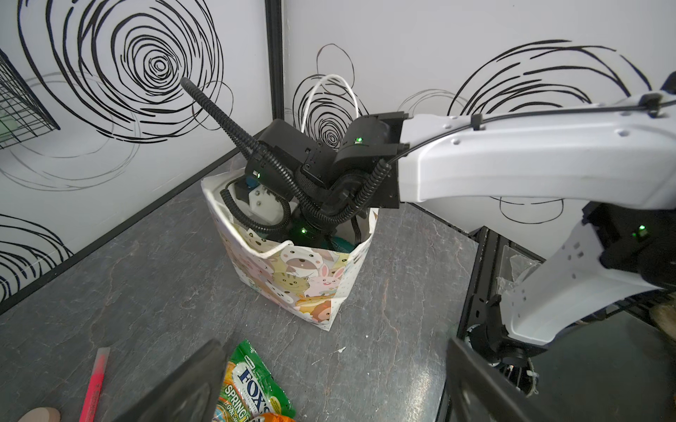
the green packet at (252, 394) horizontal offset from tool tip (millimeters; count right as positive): -125
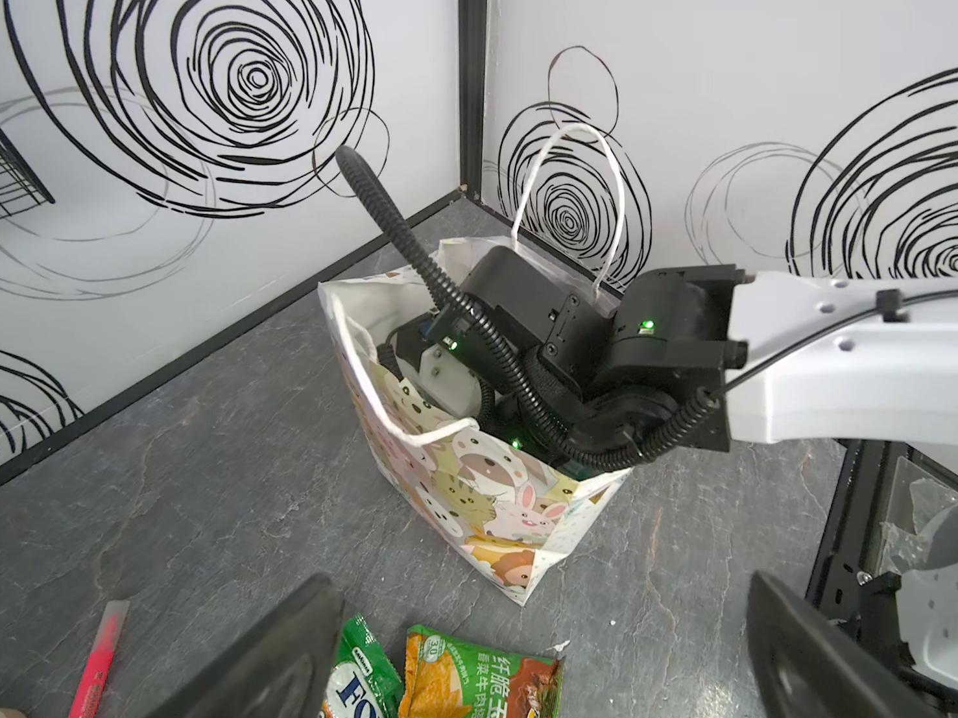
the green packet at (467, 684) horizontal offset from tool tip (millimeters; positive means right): -62
